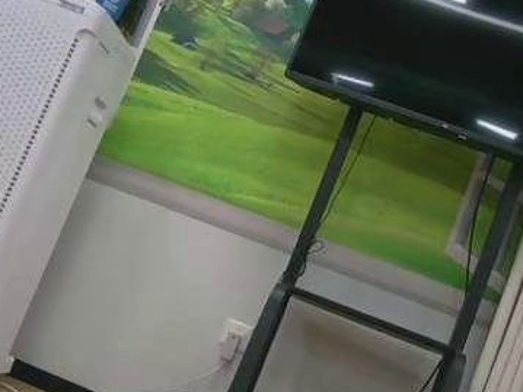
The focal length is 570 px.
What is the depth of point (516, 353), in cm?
162.9
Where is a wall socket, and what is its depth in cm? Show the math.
Position in the image: (235, 334)
Opposite edges: (224, 360), (240, 323)
Apparent span = √((240 − 224)² + (360 − 323)²) = 40 px
True span ≈ 12.6 cm
Depth = focal length × true span / apparent span = 570 × 12.6 / 40 = 179.6 cm
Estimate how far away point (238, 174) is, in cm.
184.8
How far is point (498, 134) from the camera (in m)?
1.568
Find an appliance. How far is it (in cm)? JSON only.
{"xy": [506, 51], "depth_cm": 159.0}
